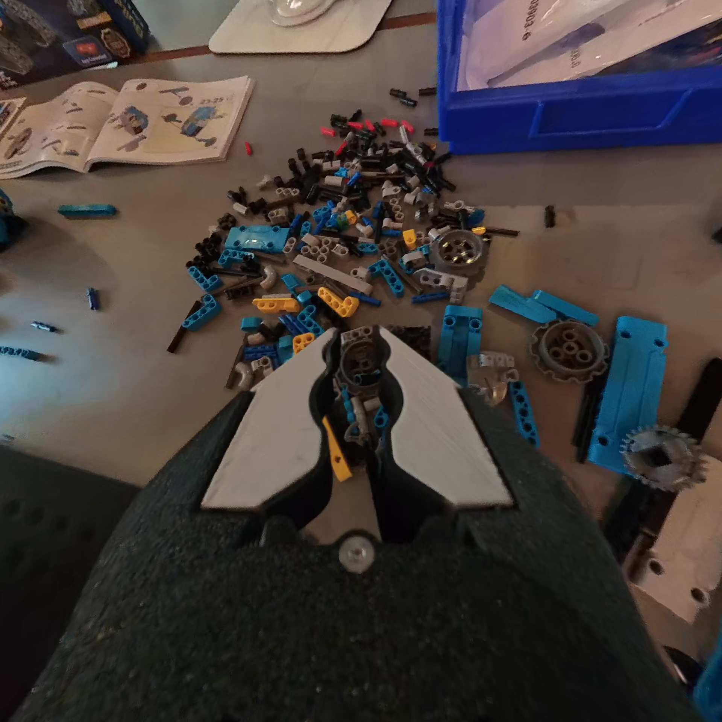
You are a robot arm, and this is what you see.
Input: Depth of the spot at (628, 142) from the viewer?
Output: 8.5 inches
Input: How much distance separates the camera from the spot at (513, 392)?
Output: 6.9 inches
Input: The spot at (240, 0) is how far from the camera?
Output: 16.3 inches
